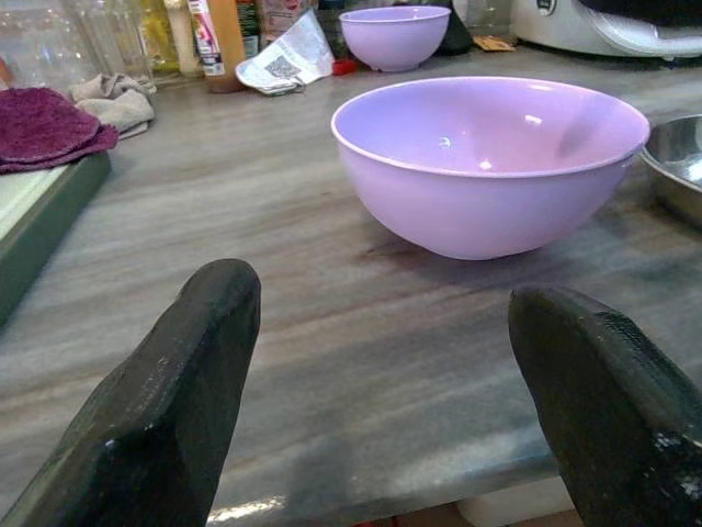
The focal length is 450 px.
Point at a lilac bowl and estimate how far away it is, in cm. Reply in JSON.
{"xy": [520, 164], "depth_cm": 25.5}
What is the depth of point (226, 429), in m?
0.081
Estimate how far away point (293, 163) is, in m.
0.342
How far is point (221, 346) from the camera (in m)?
0.074
